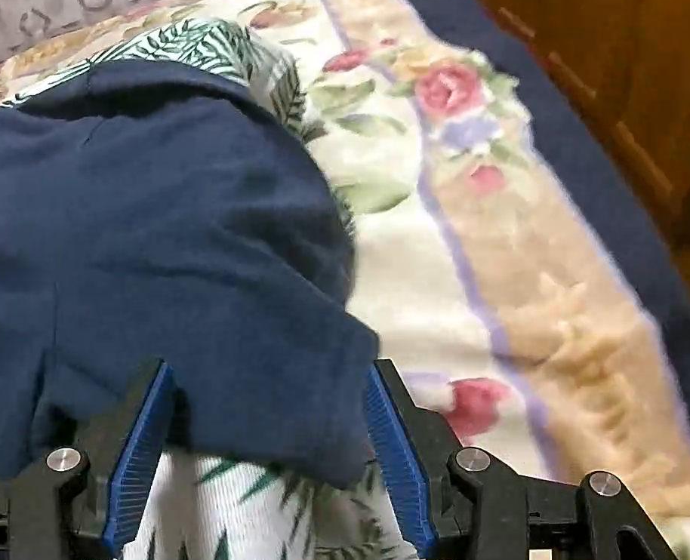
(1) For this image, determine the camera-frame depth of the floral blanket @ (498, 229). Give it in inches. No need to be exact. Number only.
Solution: 19
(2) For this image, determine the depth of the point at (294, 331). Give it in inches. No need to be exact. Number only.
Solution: 6
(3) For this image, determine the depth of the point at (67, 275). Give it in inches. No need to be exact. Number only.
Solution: 7
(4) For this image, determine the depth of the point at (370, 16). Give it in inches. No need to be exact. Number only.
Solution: 33
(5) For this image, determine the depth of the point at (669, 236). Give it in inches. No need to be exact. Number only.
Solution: 38
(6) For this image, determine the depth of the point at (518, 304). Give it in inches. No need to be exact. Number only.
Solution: 17
